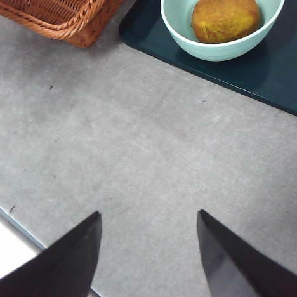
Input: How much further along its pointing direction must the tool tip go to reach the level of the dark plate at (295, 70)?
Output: 207mm
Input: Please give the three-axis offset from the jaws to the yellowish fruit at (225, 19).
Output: right by 78mm, up by 91mm and forward by 213mm
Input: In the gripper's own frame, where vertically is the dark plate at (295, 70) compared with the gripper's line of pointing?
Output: up by 42mm
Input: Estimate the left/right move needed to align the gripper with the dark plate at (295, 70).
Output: right by 154mm
